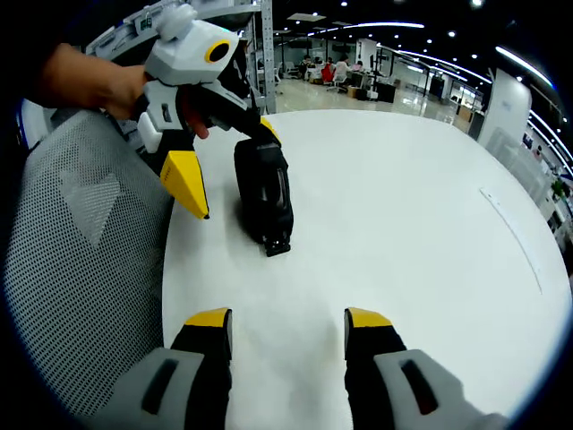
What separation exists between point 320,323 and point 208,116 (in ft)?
0.79

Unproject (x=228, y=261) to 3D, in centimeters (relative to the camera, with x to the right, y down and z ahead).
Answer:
(-6.0, 3.9, 17.8)

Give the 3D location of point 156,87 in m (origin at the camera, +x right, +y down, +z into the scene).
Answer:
(-0.105, -0.106, 0.092)

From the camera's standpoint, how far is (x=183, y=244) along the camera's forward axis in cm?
19.2

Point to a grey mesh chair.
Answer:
(81, 225)

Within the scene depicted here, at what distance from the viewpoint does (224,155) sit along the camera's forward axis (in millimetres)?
320

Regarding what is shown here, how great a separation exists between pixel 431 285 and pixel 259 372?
0.18m

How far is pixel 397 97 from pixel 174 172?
551.8cm

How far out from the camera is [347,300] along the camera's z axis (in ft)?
0.49

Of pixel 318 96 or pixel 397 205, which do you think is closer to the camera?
pixel 397 205

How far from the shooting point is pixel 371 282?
0.520 ft

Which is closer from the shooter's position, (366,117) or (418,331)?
(418,331)

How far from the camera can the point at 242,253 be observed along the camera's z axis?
18.5 centimetres

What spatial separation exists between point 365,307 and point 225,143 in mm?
376

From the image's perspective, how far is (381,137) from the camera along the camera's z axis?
0.37 metres

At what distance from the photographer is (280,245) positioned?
178 millimetres

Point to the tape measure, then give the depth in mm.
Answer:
[264, 192], 158 mm

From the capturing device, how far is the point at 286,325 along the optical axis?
5.41 inches

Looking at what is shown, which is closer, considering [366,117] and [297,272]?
[297,272]
